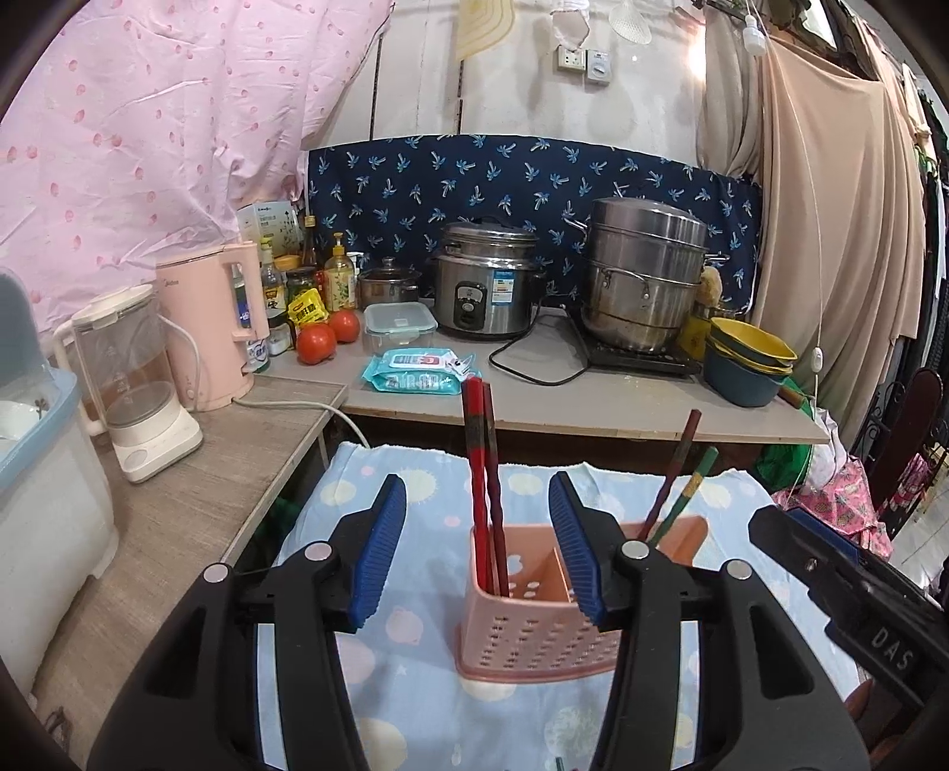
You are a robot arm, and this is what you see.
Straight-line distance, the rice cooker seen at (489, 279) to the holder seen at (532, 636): 69 centimetres.
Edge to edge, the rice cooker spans 26 centimetres.
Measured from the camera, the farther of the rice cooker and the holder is the rice cooker.
